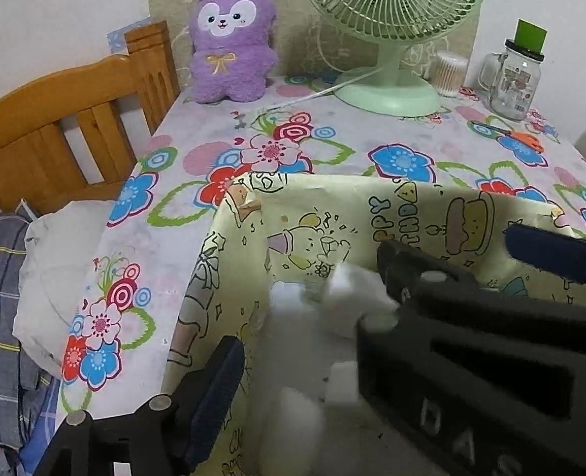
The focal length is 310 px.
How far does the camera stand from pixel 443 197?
149 mm

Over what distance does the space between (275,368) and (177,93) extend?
51.8cm

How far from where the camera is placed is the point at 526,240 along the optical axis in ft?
0.384

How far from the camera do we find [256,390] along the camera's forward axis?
6.67 inches

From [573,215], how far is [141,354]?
471mm

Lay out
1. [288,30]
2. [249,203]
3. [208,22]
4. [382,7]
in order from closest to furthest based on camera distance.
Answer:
1. [249,203]
2. [382,7]
3. [208,22]
4. [288,30]

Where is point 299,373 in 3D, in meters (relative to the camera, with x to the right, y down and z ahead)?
(0.003, 0.083, 0.179)

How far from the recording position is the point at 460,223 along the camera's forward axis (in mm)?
157

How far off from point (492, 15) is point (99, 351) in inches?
30.07

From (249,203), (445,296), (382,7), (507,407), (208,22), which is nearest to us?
(507,407)

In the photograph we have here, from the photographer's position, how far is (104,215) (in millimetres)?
393

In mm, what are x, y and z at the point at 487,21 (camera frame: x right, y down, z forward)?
(353, -434, 406)

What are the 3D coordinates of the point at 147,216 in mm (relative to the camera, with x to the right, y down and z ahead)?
(-146, -23, 289)

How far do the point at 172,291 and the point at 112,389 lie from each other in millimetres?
91

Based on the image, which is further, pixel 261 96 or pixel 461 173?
pixel 261 96

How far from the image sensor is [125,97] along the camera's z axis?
0.511m

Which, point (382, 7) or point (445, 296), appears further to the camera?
point (382, 7)

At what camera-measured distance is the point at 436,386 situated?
43 mm

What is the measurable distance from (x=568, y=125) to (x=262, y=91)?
78.0 cm

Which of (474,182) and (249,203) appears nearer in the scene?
(249,203)

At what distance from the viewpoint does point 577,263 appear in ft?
0.294

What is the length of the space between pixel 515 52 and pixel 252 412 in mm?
587

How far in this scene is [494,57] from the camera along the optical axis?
1.288 feet
